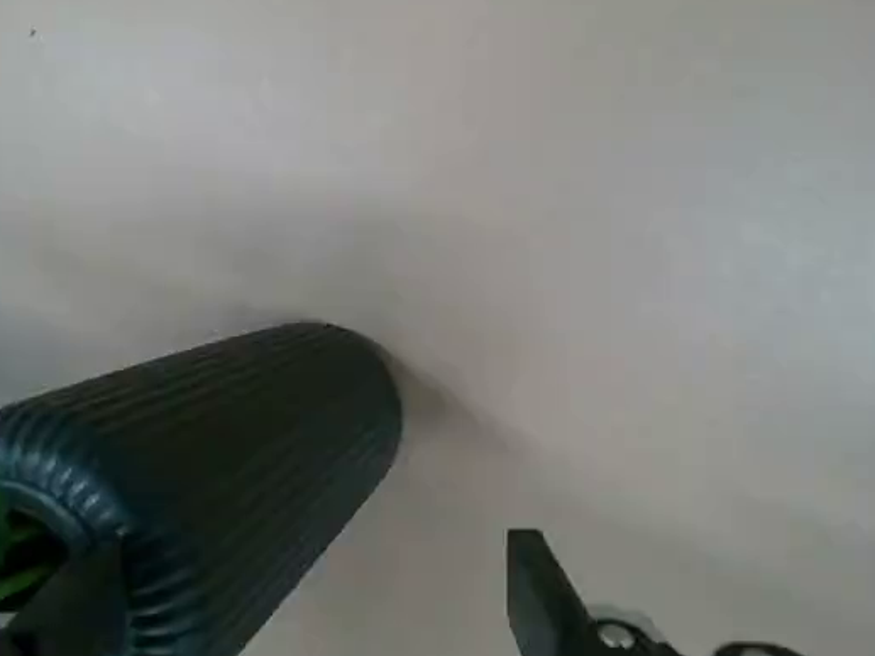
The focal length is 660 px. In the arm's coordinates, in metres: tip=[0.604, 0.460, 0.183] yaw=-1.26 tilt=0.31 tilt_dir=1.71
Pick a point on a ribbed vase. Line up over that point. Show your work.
Ribbed vase: pixel (220, 462)
Going straight down, the gripper lands at: (446, 395)
Offset right in the picture ≈ -0.035 m
Offset up in the picture ≈ 0.010 m, after correcting for the viewing angle (in raw pixels, the point is below the landing spot)
Picture right, in the arm's axes = (cos(yaw), sin(yaw)) = (cos(-1.26), sin(-1.26)) = (0.306, -0.952)
Picture up, in the arm's axes = (-sin(yaw), cos(yaw)) = (0.952, 0.306)
Move = offset right · picture right + offset up · picture up = -0.035 · (0.306, -0.952) + 0.010 · (0.952, 0.306) = (-0.001, 0.036) m
Target = tip + move = (0.604, 0.460) + (-0.001, 0.036) = (0.603, 0.496) m
Distance to move = √((-0.001)² + 0.036²) = 0.036 m
Lined up before moving (within 0.02 m)? 0.036 ≥ 0.02, so no
